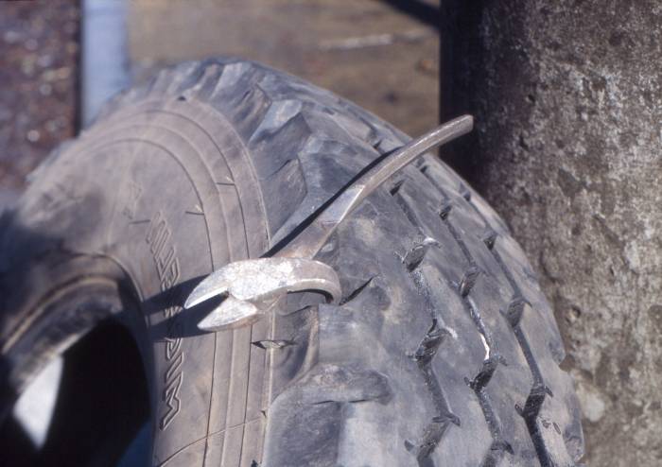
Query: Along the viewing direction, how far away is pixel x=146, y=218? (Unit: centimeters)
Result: 127.2
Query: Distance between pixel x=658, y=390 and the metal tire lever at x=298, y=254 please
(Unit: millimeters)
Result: 390
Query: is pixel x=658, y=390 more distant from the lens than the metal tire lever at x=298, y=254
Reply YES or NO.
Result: YES.
